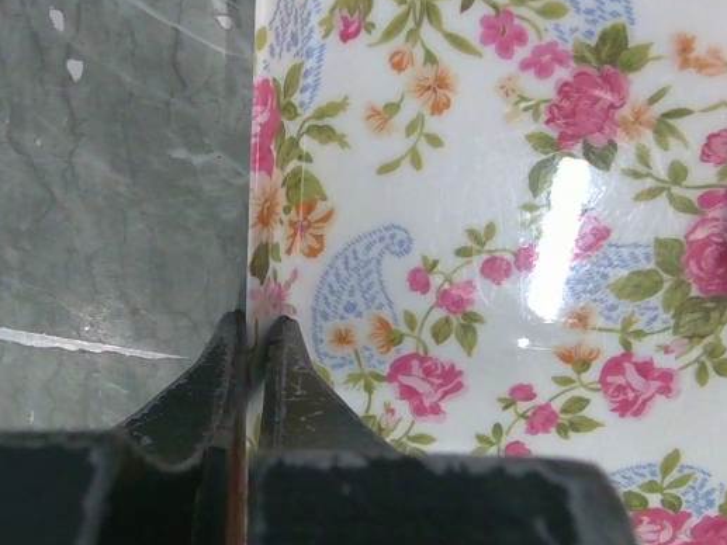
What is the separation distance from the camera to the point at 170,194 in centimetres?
14.0

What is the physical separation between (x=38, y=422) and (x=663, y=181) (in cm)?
17.0

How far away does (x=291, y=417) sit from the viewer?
0.278 feet

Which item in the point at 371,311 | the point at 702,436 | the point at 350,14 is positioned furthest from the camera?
the point at 702,436

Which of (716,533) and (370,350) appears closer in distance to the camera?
(370,350)

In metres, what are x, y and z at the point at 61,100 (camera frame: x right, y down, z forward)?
(-0.069, -0.039, 0.130)

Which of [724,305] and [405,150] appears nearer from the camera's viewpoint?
[405,150]

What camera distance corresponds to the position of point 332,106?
0.13 m

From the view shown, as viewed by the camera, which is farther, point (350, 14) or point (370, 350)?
point (370, 350)

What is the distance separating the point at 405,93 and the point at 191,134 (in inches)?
1.92

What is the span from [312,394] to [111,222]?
7.7cm

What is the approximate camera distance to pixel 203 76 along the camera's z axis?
131 mm

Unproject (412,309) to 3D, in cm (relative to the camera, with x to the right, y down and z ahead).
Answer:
(1.2, 0.9, 15.2)

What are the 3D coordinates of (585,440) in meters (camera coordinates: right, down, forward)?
(0.058, 0.045, 0.170)

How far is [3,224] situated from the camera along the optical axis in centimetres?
13.8

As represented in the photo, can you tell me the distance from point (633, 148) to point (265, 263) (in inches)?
3.42

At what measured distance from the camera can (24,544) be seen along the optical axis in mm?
29

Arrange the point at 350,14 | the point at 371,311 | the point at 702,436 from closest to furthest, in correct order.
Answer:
the point at 350,14, the point at 371,311, the point at 702,436

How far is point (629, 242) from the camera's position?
0.15m

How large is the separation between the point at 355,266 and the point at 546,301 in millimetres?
48

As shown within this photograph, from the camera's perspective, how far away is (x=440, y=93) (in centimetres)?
13.5

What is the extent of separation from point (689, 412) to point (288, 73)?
5.30 inches

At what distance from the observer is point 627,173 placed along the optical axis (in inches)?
5.71
